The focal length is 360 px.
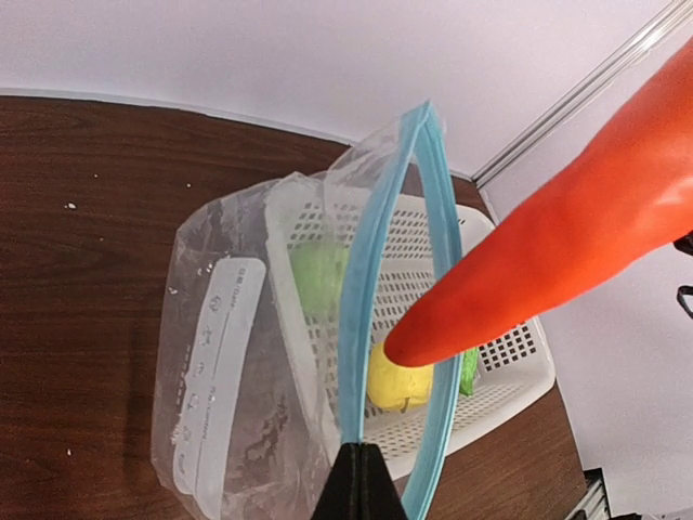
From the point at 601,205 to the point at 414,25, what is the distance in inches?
19.42

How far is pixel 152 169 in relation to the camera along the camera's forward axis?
1.197ft

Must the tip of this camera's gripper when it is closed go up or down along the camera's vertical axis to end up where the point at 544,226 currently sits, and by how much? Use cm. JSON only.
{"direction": "up", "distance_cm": 6.5}

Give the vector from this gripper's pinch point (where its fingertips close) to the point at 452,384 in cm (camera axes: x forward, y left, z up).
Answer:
(2.9, -3.3, 1.3)

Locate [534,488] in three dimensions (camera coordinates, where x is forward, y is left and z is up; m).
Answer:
(0.446, -0.274, -0.333)

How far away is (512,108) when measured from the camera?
0.648 meters

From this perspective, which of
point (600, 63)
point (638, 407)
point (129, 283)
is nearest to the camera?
point (129, 283)

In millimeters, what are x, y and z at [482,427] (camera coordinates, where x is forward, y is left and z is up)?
(306, -118, -146)

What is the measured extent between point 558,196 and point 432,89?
0.556m

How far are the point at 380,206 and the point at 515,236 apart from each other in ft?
0.145

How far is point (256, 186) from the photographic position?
0.425 metres

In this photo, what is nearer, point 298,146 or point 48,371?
point 48,371

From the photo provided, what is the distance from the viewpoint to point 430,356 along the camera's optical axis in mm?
113

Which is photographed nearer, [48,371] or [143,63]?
[48,371]

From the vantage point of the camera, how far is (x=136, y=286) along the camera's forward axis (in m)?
0.301

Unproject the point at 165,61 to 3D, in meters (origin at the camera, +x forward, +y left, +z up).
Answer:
(0.378, 0.249, 0.274)

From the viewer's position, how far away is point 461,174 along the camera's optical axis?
2.646ft

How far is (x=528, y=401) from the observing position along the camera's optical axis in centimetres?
36.0

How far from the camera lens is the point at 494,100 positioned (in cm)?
61.3

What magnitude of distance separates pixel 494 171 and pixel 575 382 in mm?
510

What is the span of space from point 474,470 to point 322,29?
614 mm

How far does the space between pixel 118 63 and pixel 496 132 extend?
70.5 cm

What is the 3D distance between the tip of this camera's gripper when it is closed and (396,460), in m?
0.186

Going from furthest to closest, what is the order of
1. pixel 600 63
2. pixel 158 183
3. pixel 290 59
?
pixel 600 63
pixel 290 59
pixel 158 183

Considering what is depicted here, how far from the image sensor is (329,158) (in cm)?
54.0

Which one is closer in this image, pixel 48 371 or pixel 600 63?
pixel 48 371

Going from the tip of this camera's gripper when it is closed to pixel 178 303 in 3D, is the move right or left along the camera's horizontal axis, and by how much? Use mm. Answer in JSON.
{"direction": "left", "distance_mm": 168}
